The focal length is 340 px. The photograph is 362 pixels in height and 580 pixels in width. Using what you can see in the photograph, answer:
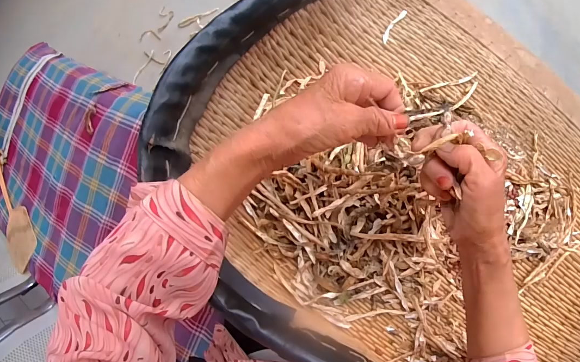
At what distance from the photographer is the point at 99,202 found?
0.569 m

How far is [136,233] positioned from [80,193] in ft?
1.568

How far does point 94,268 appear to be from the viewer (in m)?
0.214

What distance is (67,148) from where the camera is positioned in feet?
1.989

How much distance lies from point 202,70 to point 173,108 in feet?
0.162

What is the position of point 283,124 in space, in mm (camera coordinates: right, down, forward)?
(-5, -38, 225)

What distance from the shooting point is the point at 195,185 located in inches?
8.99

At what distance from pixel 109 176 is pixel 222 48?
0.368 metres

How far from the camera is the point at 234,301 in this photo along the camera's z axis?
0.900ft

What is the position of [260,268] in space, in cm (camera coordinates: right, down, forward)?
(-3.6, 10.3, 39.2)

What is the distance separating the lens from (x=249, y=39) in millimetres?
358

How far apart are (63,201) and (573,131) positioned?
0.962 meters

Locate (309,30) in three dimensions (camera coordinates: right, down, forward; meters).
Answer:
(0.018, -0.196, 0.406)

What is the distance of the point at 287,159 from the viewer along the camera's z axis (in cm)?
23.8

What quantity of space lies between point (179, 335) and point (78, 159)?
1.314 feet

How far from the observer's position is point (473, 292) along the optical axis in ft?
0.857

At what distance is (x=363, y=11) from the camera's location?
1.408ft

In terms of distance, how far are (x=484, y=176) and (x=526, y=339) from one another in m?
0.174
